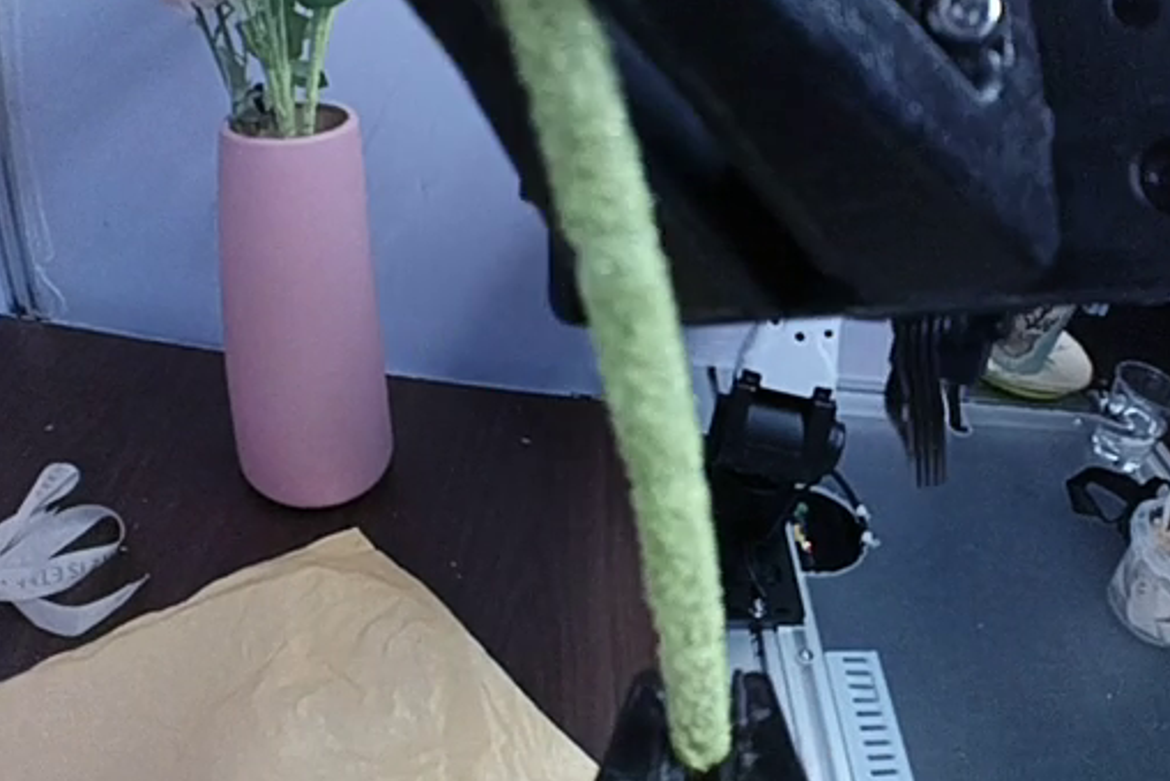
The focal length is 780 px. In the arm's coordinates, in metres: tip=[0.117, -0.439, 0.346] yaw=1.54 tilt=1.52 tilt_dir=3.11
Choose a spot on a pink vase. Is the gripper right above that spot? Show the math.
Pink vase: pixel (302, 335)
Spot straight below the gripper: (703, 708)
Offset right in the image ≈ -0.226 m
Offset up in the image ≈ 0.320 m
Image right, in the arm's axes = (cos(yaw), sin(yaw)) = (cos(1.54), sin(1.54)) = (0.031, 1.000)
Image up, in the arm's axes = (-sin(yaw), cos(yaw)) = (-1.000, 0.031)
Move = offset right × image right + offset up × image up = -0.226 × (0.031, 1.000) + 0.320 × (-1.000, 0.031) = (-0.327, -0.216) m
Target = tip + move = (0.117, -0.439) + (-0.327, -0.216) = (-0.210, -0.655) m
Length of the move = √((-0.327)² + (-0.216)²) = 0.392 m
Lined up (within 0.02 m)? 0.392 ≥ 0.02, so no
